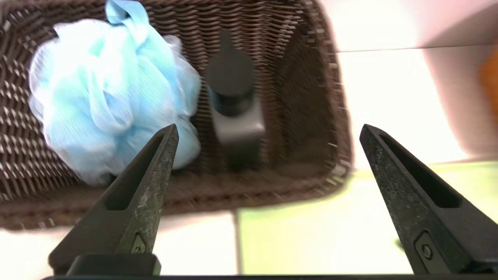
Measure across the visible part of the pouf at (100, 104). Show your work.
Physical size: about 12.6 cm
Edges: (41, 132), (188, 63)
Size in the image = sqrt((188 - 41)^2 + (132 - 63)^2) = 162 px
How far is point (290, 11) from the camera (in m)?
0.244
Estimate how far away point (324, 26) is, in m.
0.222
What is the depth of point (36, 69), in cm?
17.7
